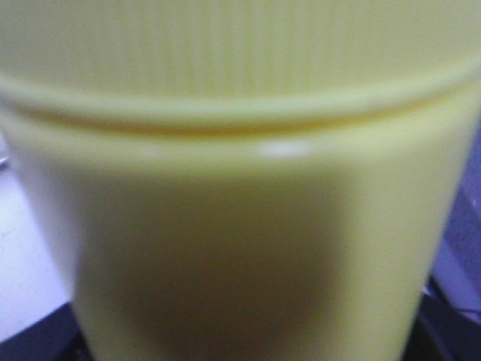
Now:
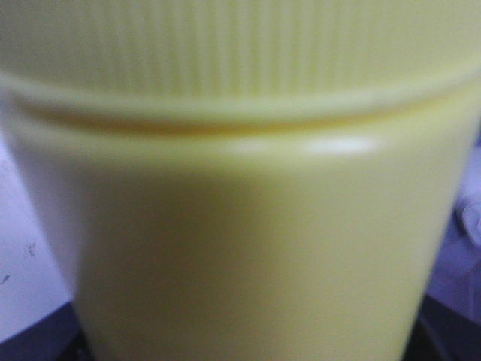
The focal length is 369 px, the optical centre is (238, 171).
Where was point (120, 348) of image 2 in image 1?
on the gripper
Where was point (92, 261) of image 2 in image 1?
moved
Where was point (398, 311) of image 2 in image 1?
moved
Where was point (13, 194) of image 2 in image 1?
hidden
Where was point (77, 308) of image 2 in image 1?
on the gripper
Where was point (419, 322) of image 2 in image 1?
on the gripper
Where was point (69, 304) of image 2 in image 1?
on the gripper
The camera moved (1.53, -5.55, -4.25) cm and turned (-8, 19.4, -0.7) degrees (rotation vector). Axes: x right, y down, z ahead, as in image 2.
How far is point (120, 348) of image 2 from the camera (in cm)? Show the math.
Same point in image 1: it moves with the camera, so can't triangulate
Depth ≈ 6.2 cm
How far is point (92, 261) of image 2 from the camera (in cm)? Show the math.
Same point in image 1: it moved, so can't triangulate
Depth ≈ 6.6 cm
